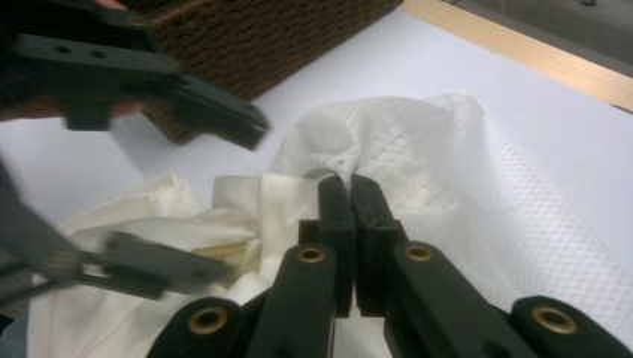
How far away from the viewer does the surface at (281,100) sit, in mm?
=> 350 mm, roughly.
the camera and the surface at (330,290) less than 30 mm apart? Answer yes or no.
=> no
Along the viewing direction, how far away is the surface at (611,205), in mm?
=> It's roughly 265 mm from the lens.
